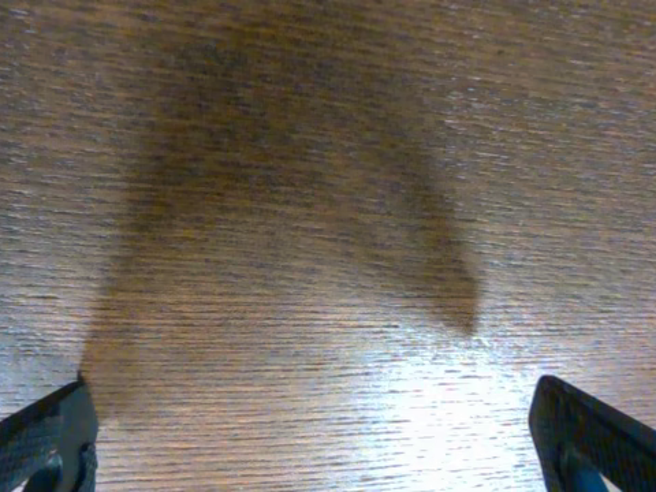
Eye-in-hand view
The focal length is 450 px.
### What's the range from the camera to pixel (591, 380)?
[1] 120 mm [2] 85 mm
1

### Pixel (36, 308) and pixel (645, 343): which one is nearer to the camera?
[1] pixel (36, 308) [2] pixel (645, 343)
1

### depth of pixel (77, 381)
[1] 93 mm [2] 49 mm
1

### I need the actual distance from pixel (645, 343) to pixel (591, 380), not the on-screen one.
17 mm

